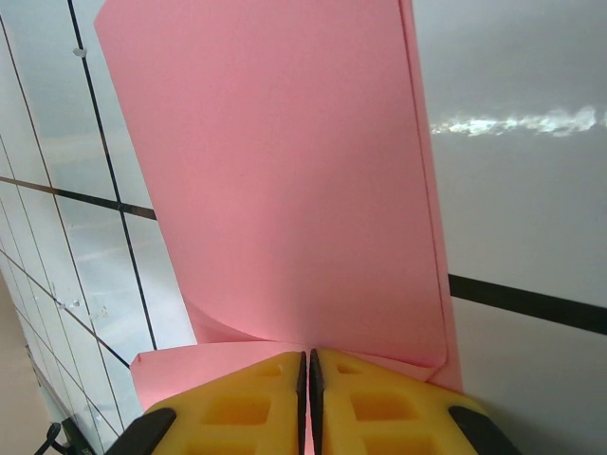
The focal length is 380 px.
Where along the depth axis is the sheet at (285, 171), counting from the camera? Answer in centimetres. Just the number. 8.2
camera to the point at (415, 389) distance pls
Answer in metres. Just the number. 0.069
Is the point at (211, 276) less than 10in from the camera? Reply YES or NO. YES
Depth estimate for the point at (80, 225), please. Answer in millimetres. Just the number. 202
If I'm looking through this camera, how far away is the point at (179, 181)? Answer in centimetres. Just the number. 11.3
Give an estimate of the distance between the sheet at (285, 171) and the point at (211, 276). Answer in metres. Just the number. 0.051
